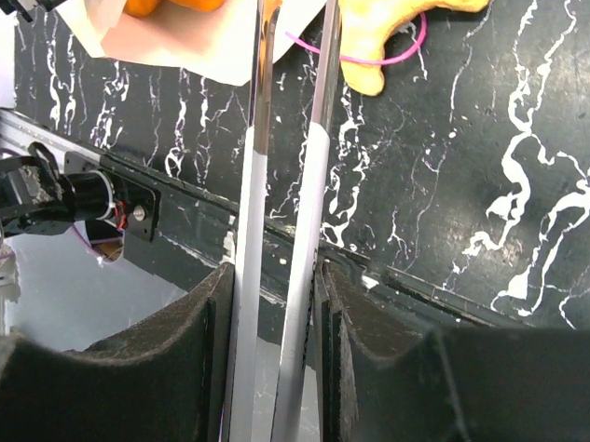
> Figure out whether the point at <194, 129> or the point at <185, 355> is nearer the camera.
The point at <185, 355>
> Q: distance between the point at <234, 95> and the point at <194, 129> (centimeters)?
6.7cm
> Estimate the extra distance from the camera to the point at <234, 95> compared with the point at <94, 31>. [centimeters]
15.6cm
> Which is at a greater distance from the camera, the point at <271, 357> or the point at <381, 35>?
The point at <271, 357>
